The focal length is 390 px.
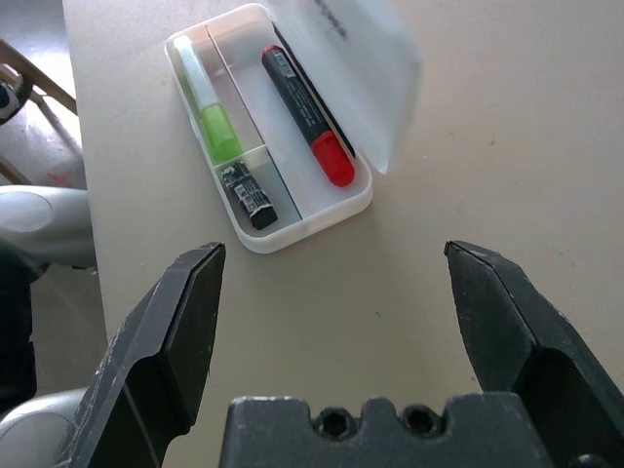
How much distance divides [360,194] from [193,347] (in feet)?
0.498

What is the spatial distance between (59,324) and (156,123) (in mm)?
951

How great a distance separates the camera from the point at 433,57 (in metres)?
0.283

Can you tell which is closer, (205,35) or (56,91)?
(205,35)

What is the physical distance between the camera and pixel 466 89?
0.267m

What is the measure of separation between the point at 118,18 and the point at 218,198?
0.742 ft

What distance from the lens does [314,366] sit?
19.8 centimetres

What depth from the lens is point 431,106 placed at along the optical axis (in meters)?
0.265

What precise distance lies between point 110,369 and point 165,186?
0.671 ft

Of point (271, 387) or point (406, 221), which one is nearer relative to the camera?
point (271, 387)

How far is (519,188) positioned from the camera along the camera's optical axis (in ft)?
0.753

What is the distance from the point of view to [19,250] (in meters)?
0.398

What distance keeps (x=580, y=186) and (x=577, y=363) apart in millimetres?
197

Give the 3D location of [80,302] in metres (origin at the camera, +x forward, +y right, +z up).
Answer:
(1.020, -0.605, -0.186)

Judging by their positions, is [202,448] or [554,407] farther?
[202,448]

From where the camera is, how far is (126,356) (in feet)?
0.245

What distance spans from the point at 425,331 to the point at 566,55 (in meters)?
0.225

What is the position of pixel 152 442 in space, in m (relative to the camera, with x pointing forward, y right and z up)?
(0.078, -0.032, -0.043)

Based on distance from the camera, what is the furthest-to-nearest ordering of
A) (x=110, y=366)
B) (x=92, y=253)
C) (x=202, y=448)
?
(x=92, y=253) → (x=202, y=448) → (x=110, y=366)

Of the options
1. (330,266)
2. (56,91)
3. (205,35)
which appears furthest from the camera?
(56,91)

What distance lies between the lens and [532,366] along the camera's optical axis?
7.7 cm

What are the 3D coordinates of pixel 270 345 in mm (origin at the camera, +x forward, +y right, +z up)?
(205, -19, -60)

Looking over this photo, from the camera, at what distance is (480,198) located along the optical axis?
230mm
